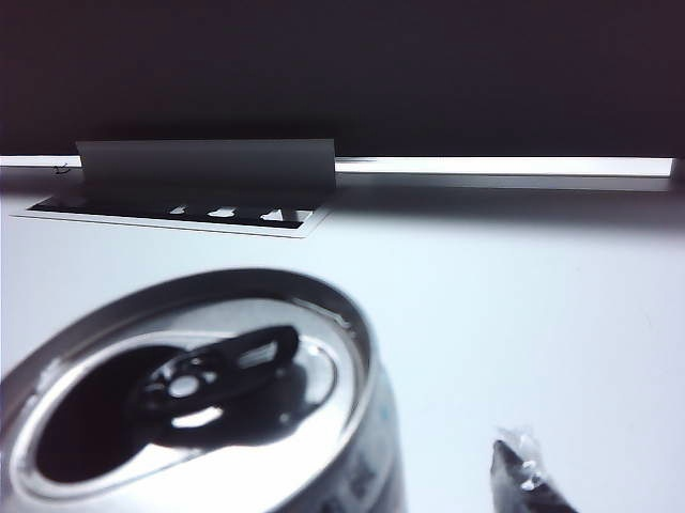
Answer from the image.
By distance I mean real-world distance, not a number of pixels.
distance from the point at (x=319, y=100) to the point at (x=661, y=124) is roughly three hundred millimetres
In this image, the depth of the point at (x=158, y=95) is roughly five hundred sixty-three millimetres.
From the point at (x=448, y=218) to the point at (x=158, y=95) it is three hundred seventy millimetres.
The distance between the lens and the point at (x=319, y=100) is four hundred eighty-eight millimetres.
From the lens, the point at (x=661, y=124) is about three hundred ninety millimetres away.
